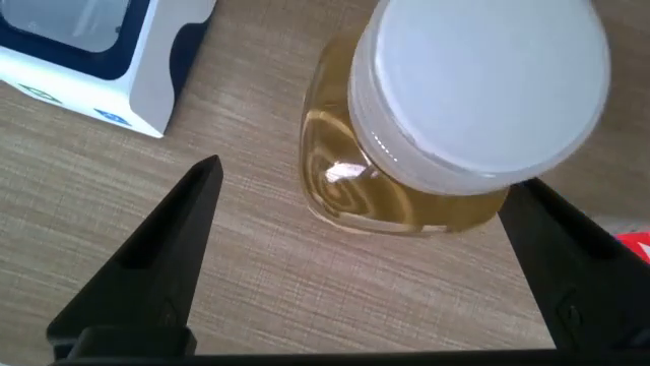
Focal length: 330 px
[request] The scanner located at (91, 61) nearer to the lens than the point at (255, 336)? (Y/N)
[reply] Y.
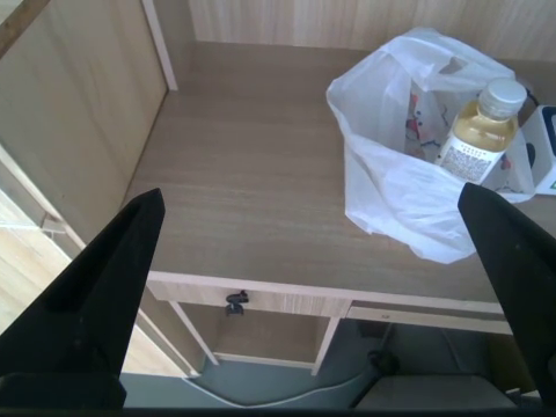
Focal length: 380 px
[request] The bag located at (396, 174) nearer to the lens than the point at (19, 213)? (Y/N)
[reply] N.
